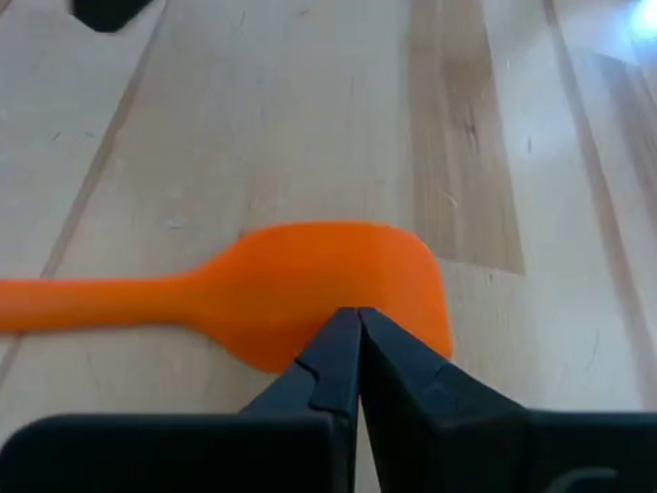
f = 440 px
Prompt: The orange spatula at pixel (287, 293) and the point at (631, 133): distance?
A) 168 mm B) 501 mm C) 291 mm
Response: A) 168 mm

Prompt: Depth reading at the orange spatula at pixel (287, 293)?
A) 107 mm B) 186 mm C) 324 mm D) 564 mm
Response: A) 107 mm

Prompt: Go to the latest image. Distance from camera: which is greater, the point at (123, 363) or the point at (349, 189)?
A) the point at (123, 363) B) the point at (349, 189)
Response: B) the point at (349, 189)

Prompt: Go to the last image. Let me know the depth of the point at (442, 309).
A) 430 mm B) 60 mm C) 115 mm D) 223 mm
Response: C) 115 mm

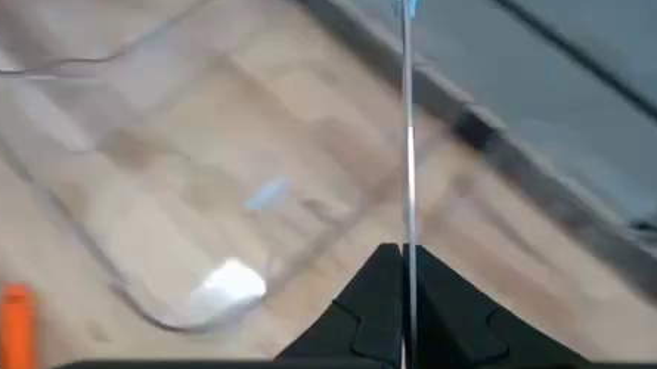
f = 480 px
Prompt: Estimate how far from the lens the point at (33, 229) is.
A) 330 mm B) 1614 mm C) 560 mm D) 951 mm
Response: A) 330 mm

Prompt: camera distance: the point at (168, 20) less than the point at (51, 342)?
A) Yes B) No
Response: B) No

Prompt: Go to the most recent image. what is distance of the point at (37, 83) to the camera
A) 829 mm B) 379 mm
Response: B) 379 mm

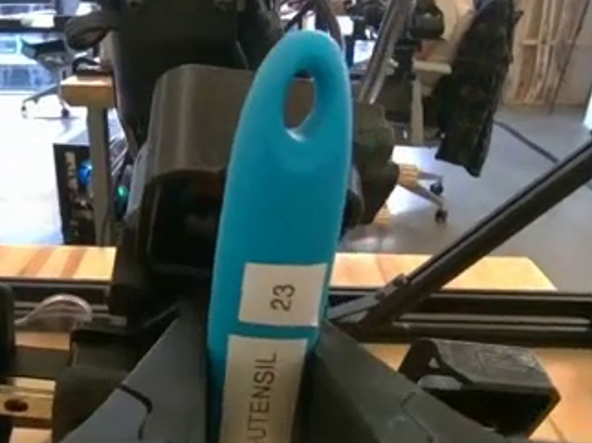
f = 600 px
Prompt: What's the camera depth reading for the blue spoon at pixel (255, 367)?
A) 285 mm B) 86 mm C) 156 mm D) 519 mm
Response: B) 86 mm

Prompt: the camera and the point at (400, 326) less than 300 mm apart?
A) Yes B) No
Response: B) No

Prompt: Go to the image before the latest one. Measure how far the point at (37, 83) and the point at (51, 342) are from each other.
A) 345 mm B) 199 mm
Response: B) 199 mm

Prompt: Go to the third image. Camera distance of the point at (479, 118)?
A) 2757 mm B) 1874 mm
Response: A) 2757 mm

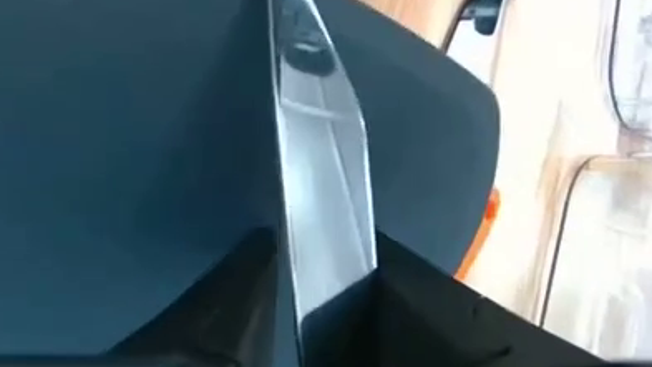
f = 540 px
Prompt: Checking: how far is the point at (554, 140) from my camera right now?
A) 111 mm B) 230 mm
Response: B) 230 mm

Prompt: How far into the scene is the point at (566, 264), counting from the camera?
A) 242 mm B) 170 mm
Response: A) 242 mm

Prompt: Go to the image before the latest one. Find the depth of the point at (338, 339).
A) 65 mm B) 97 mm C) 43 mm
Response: B) 97 mm

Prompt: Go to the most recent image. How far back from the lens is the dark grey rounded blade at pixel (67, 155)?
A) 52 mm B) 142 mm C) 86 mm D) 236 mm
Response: C) 86 mm

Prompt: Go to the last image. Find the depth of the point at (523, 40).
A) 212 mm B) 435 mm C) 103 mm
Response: A) 212 mm

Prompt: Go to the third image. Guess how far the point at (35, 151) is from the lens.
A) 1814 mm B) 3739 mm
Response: B) 3739 mm

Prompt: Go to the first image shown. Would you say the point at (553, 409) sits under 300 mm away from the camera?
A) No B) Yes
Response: B) Yes

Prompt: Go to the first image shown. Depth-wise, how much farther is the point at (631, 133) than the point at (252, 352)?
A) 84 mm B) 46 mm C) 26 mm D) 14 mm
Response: A) 84 mm

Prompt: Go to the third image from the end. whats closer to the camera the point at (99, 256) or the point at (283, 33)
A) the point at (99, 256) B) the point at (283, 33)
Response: A) the point at (99, 256)

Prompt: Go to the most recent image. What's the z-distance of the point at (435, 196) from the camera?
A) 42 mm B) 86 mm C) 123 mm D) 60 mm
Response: C) 123 mm

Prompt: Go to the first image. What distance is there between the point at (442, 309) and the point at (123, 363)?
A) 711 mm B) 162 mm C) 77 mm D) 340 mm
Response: C) 77 mm

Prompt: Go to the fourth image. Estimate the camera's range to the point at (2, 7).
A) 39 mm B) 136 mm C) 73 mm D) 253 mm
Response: C) 73 mm

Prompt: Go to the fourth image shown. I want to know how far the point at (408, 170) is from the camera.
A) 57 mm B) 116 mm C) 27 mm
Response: B) 116 mm

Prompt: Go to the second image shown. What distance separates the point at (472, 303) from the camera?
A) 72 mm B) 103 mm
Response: A) 72 mm

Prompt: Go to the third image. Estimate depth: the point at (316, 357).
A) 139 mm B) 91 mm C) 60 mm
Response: B) 91 mm

